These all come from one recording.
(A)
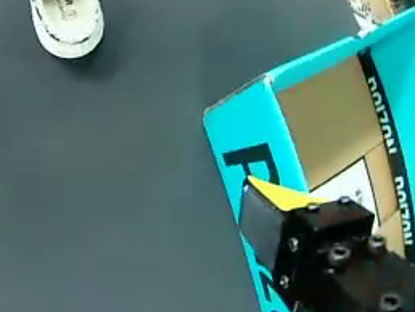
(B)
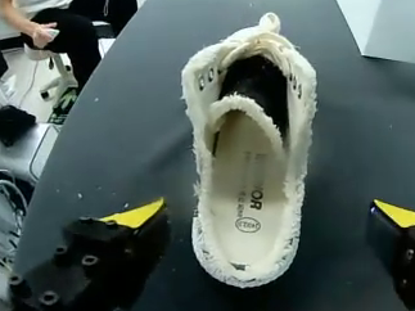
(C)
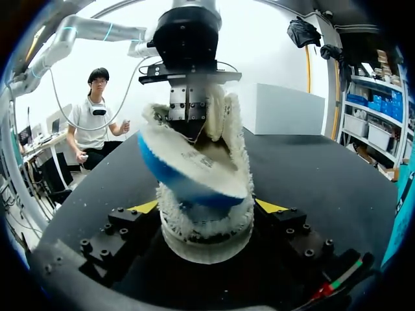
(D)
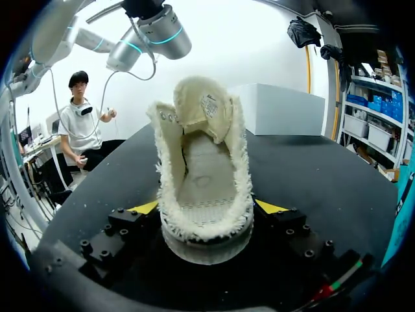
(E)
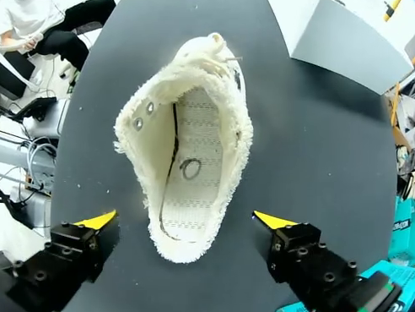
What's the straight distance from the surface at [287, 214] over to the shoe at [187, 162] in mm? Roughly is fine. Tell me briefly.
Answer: I get 143 mm.
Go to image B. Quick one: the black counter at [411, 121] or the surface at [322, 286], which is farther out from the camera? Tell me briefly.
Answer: The black counter at [411, 121] is the farther one.
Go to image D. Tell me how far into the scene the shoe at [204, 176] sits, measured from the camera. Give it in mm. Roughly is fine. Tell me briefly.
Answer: Maybe 163 mm.
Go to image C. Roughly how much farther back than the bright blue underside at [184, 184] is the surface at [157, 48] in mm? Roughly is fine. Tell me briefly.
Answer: Something like 49 mm.
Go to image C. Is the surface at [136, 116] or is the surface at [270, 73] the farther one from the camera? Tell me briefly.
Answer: The farther one is the surface at [136, 116].
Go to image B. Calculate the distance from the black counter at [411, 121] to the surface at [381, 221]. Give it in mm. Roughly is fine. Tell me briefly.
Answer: My estimate is 241 mm.
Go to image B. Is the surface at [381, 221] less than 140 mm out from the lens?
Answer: yes
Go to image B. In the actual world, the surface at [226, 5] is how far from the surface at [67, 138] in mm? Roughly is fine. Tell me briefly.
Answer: Just about 336 mm.
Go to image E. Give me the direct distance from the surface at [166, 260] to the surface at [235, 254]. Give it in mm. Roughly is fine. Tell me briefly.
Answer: Roughly 85 mm in a straight line.
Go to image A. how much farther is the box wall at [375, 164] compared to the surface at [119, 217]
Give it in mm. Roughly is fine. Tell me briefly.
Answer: The gap is 118 mm.
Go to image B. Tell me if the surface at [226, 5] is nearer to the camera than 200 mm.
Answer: no
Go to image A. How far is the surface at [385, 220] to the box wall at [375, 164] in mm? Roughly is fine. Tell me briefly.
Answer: Just about 90 mm.
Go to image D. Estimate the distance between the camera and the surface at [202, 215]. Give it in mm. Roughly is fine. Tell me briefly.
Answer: Its depth is about 108 mm.
